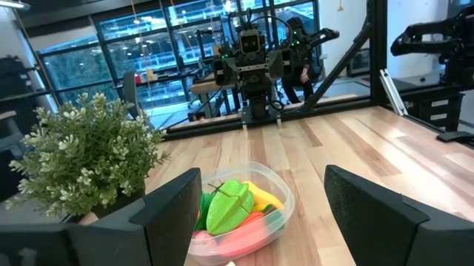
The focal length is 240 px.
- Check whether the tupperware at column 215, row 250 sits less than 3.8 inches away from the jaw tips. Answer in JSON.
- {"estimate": false}
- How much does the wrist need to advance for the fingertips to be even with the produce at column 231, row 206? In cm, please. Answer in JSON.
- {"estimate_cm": 15.2}
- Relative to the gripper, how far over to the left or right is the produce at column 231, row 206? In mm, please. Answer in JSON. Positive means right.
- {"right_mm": -21}
